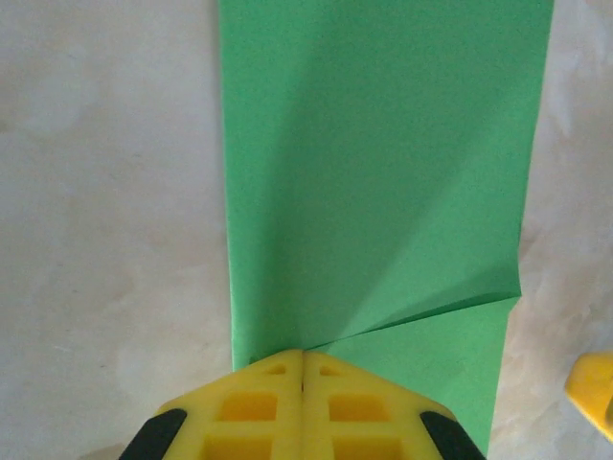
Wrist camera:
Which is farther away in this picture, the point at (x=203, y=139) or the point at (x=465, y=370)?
the point at (x=465, y=370)
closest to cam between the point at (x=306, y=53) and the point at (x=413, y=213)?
the point at (x=306, y=53)
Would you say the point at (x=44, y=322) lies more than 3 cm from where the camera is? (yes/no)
yes
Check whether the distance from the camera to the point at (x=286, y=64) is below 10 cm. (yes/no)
yes
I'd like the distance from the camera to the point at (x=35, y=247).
6.5 cm
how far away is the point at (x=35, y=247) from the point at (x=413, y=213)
8.5 cm
